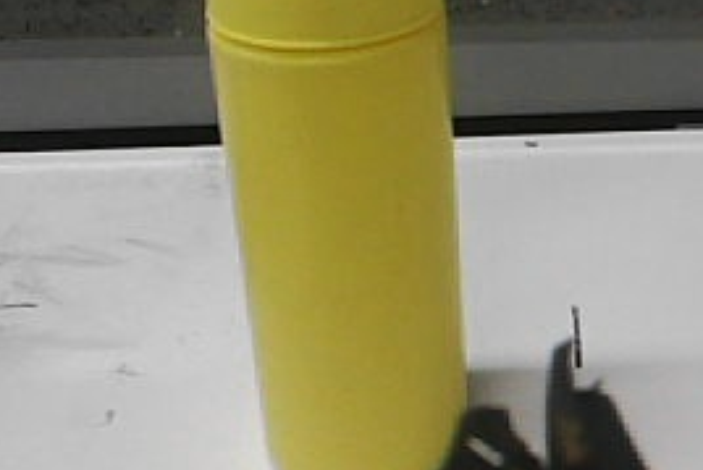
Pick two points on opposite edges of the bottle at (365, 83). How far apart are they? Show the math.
Physical size ≈ 6.2 cm
Edge pixels: (216, 80), (449, 85)
Apparent size = √((449 - 216)² + (85 - 80)²) = 233 px
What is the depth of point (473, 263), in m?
0.502
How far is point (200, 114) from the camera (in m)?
0.597
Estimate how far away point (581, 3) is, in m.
0.575
